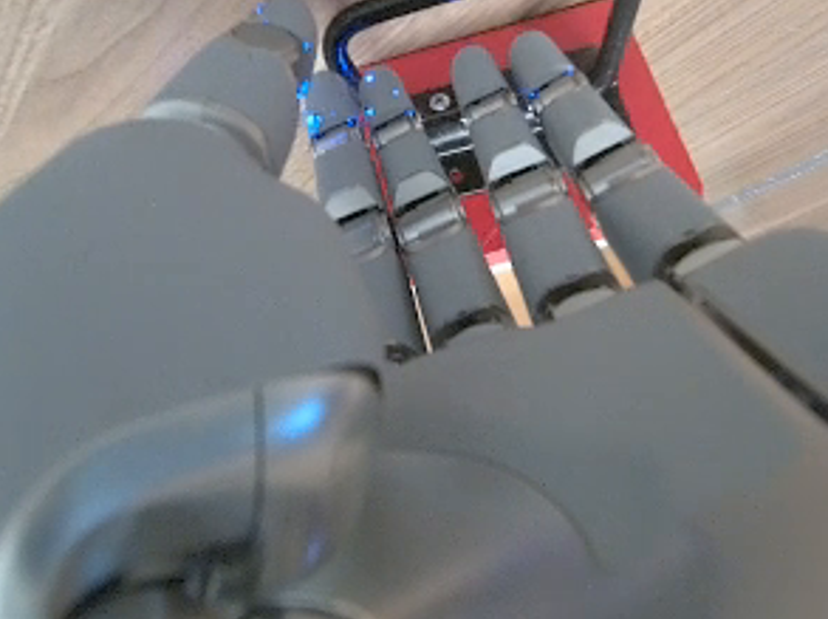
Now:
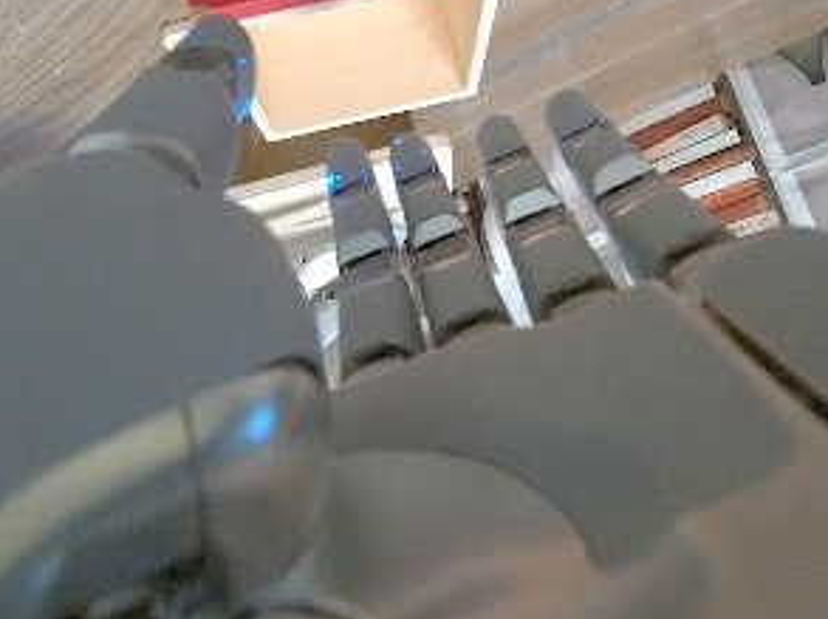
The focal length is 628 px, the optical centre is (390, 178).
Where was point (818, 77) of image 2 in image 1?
out of view
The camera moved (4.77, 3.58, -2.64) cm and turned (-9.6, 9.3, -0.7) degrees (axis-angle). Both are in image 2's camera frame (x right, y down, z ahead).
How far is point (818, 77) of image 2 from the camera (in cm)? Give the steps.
In image 1: out of view, so can't triangulate
Estimated depth ≈ 64.0 cm
